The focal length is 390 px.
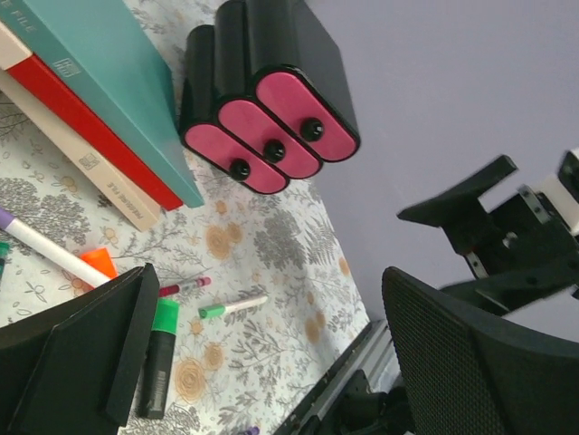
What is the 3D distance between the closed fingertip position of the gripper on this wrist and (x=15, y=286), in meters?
0.237

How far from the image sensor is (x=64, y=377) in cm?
8.2

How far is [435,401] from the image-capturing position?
0.330ft

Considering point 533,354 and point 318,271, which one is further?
point 318,271

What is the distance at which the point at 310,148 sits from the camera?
0.527 meters

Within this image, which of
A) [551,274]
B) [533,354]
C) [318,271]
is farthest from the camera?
[318,271]

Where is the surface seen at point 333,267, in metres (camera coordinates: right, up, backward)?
(0.083, -0.096, -0.748)

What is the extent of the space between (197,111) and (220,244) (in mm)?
167

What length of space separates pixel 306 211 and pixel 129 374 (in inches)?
24.94

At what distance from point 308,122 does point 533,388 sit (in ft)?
1.421

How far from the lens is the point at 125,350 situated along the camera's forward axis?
0.115 m

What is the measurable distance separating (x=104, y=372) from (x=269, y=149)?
0.420 meters

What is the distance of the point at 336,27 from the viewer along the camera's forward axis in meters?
0.838

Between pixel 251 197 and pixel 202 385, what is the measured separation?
0.956 ft

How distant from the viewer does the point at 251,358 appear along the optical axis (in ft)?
1.534

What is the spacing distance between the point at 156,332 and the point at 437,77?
2.286 ft

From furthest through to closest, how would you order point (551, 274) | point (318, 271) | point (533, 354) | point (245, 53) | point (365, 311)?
point (365, 311)
point (318, 271)
point (245, 53)
point (551, 274)
point (533, 354)

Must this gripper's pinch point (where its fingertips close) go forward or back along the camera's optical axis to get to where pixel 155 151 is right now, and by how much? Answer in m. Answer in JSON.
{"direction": "forward", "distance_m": 0.194}

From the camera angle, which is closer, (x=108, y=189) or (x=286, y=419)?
(x=108, y=189)

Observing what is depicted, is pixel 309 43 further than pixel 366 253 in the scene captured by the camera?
No

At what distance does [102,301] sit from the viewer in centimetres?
10.1

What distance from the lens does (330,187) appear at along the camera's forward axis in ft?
2.914

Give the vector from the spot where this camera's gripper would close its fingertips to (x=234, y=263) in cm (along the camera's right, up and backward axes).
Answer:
(-6.3, -3.9, -35.7)

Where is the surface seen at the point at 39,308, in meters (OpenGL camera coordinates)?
(-0.192, -0.070, -0.287)

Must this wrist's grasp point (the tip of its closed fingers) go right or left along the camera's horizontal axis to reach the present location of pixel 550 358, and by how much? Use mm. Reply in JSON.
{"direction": "right", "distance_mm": 49}

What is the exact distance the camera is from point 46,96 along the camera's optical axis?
0.866 feet

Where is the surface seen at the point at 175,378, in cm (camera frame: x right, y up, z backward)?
(-11.0, -15.4, -36.6)
